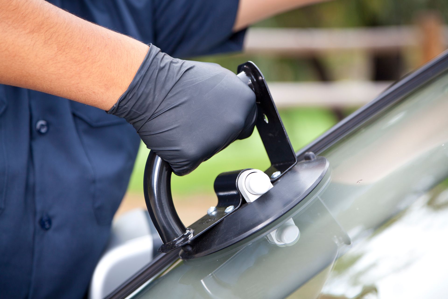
[INFO] camera depth of the black metal bracket @ (224, 179): 54.1 cm
[INFO] shallower of the black nitrile glove and the shirt pocket @ (106, 156): The black nitrile glove
[INFO] max dimension of the shirt pocket @ (106, 156): 14.3 cm
[INFO] the black nitrile glove width: 10.8 cm
